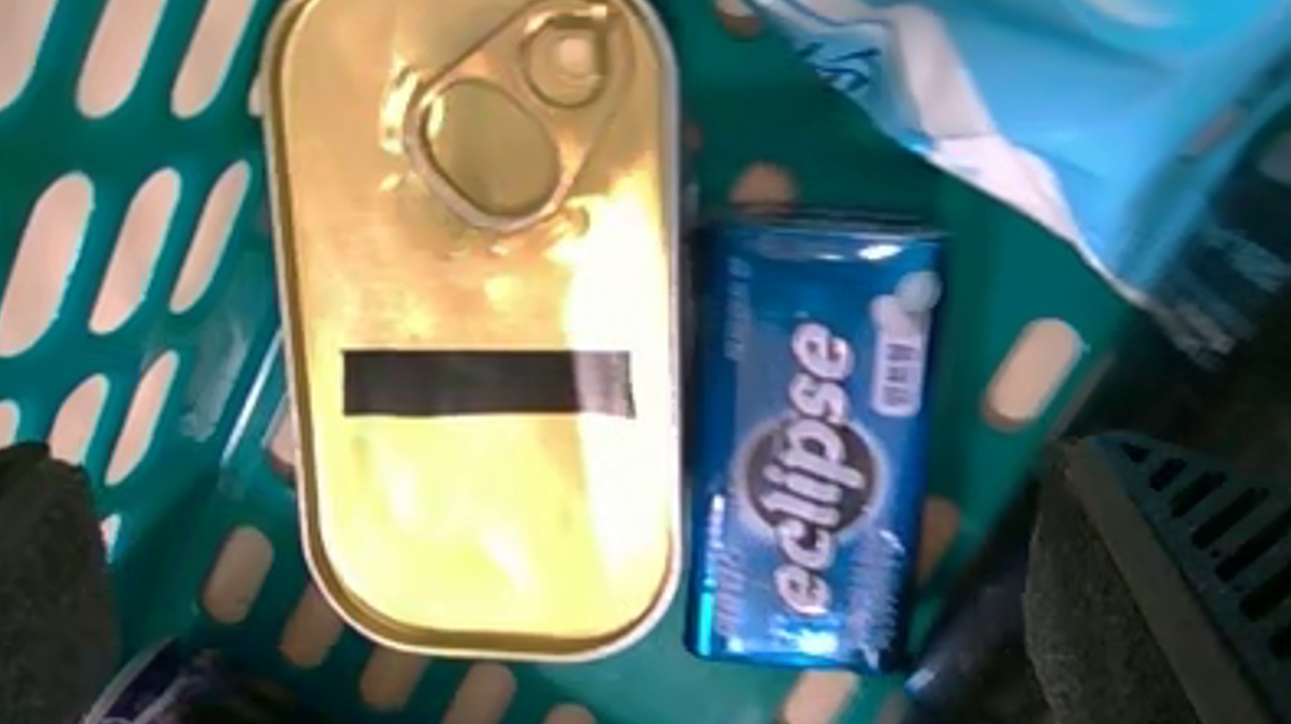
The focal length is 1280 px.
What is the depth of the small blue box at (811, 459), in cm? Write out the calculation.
True size ≈ 7.6 cm
Opposite edges: (801, 667), (824, 219)
Apparent size = √((824 - 801)² + (667 - 219)²) = 449 px
Depth = focal length × true size / apparent size = 1280 × 7.6 / 449 = 21.7 cm
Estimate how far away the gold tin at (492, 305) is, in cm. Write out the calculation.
True size ≈ 5.6 cm
Opposite edges: (285, 308), (675, 304)
Apparent size = √((675 - 285)² + (308 - 304)²) = 390 px
Depth = focal length × true size / apparent size = 1280 × 5.6 / 390 = 18.4 cm
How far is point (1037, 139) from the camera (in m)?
0.175
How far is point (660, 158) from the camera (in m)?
0.171
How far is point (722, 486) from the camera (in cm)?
20.9
